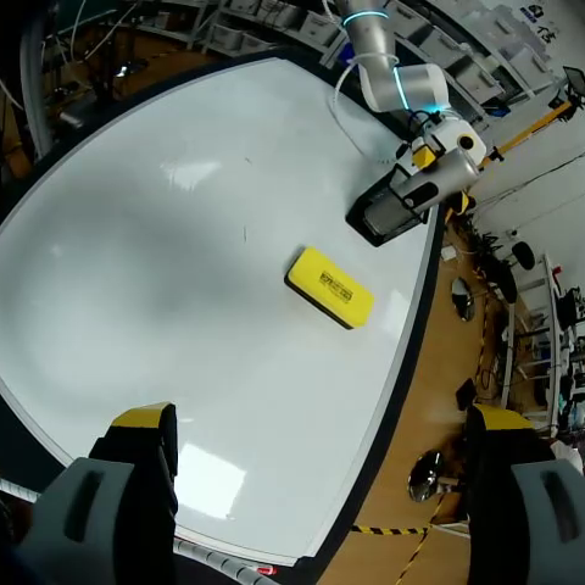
### how wide would u say the eraser is
No need to be exact. Reply in plain English.
roughly 5 cm

